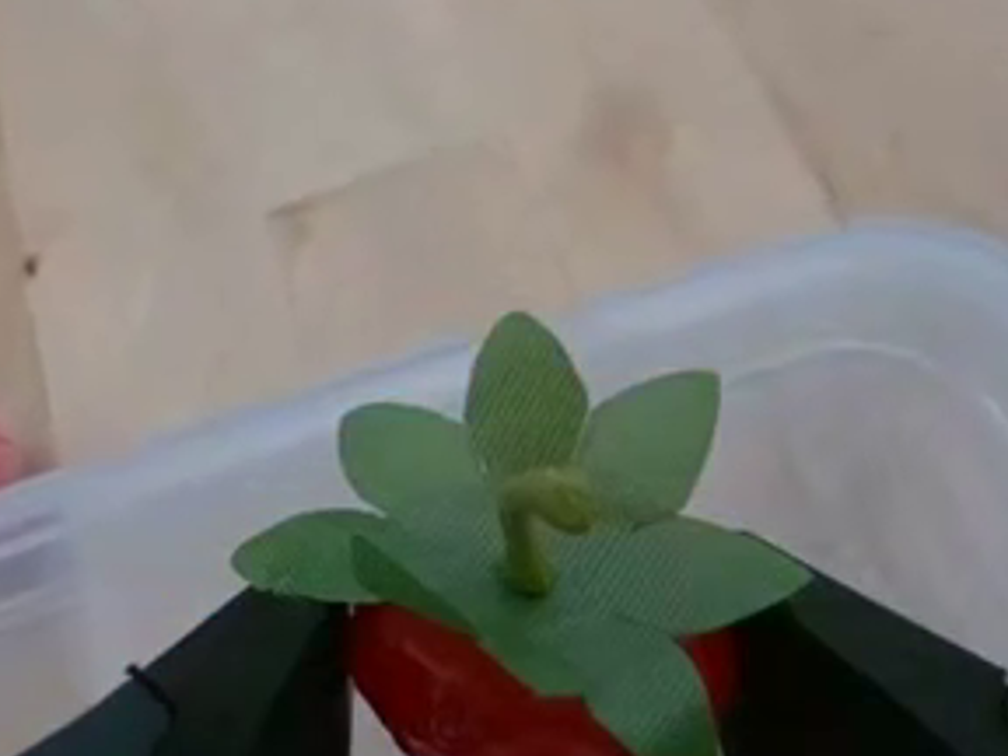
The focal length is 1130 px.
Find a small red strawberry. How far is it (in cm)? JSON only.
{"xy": [547, 596], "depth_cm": 8.5}
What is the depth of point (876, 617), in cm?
8.4
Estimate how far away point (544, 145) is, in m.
0.21
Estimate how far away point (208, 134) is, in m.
0.22
